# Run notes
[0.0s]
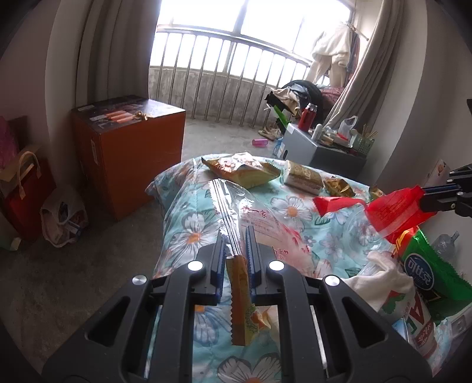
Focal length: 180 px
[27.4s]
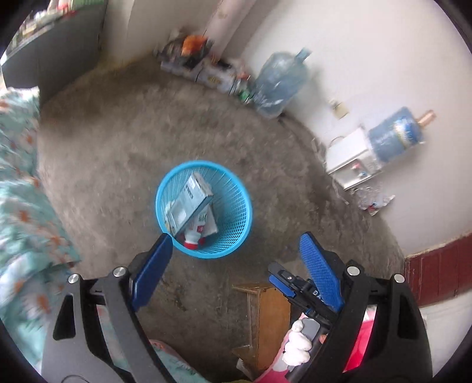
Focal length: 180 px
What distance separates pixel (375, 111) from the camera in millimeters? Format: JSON {"result_mm": 885}
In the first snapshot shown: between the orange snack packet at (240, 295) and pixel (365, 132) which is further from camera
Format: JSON {"result": "pixel (365, 132)"}
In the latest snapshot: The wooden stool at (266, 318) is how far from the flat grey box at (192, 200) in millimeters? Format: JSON {"result_mm": 397}
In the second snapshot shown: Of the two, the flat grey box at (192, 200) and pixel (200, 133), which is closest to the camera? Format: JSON {"result": "flat grey box at (192, 200)"}
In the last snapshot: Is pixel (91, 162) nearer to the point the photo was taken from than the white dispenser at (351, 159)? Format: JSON {"result": true}
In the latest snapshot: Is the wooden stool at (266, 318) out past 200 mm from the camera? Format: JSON {"result": true}
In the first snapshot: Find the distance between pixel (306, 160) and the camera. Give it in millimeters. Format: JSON {"result_mm": 998}
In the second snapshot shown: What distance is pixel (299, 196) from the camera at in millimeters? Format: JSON {"result_mm": 932}
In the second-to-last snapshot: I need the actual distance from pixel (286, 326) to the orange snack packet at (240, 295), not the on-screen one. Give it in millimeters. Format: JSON {"result_mm": 50}
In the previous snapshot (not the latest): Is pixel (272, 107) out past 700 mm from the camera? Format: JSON {"result": true}
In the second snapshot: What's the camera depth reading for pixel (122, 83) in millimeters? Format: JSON {"result_mm": 682}
